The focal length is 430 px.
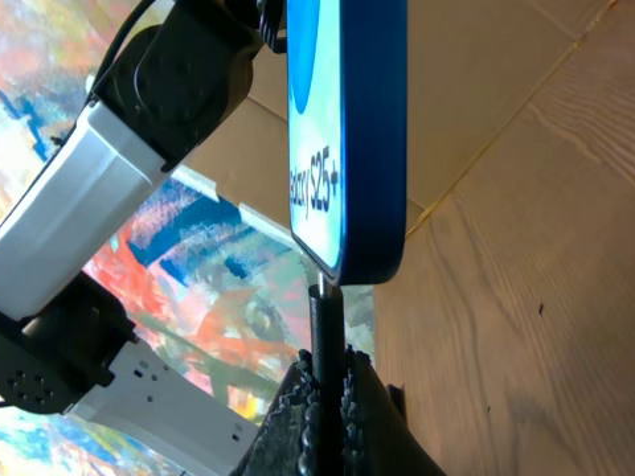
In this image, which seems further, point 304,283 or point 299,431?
point 304,283

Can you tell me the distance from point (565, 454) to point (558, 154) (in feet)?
1.29

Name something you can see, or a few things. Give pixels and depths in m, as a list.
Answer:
- black connector (324, 324): 0.086 m

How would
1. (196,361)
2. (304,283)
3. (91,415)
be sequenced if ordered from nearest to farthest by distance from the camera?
(91,415) < (304,283) < (196,361)

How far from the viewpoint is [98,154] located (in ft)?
0.80

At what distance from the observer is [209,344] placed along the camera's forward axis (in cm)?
112.8

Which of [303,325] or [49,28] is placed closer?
[49,28]

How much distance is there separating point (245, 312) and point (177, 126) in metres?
0.87

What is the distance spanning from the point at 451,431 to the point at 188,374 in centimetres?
89.0

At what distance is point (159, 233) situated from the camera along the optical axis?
989 mm

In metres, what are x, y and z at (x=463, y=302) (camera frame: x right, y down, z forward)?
(0.204, 0.090, 0.598)

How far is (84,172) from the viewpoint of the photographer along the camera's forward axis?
0.825 ft

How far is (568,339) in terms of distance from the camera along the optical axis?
40.8 centimetres

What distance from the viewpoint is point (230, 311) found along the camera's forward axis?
1.07 meters

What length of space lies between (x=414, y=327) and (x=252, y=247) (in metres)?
0.44

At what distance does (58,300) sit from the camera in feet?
1.12

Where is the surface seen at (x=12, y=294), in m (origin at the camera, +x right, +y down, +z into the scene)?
(-0.211, 0.039, 0.294)

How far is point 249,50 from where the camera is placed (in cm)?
24.1
